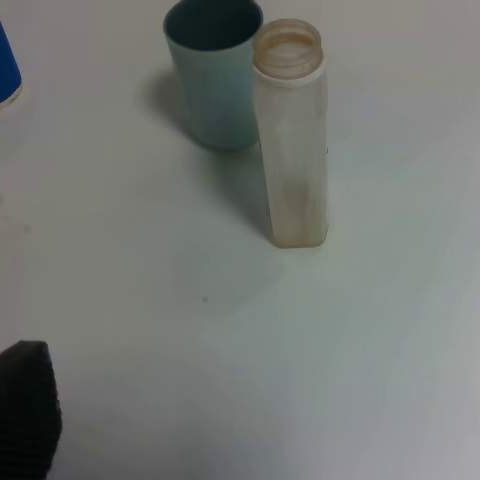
- Which direction along each gripper axis, and how far, to get the fingertips on the teal tumbler?
- 49 mm to the left, 22 mm up and 322 mm forward, gripper frame.
- After a 500 mm push forward along its pointing axis, is the end effector still shy of the squarish bottle? Write 1 for yes and 0 for no.
- 0
